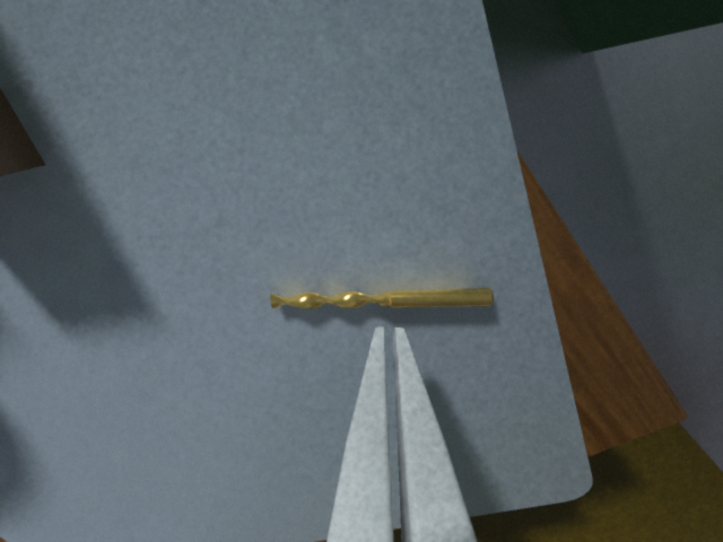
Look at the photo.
Find the depth of the spot at 182,250.

0.131 m, roughly.

From the spot at 668,239, how far is the spot at 662,300?

It comes to 0.183 m.

Tell me how far it is between the spot at 461,238 and the spot at 477,103.

Looks like 0.043 m.

At what distance from the camera does the spot at 668,239 appear?

Somewhere near 0.869 m.

What's farther from the viewpoint: the spot at 662,300 or the spot at 477,103?

The spot at 662,300 lies farther out.

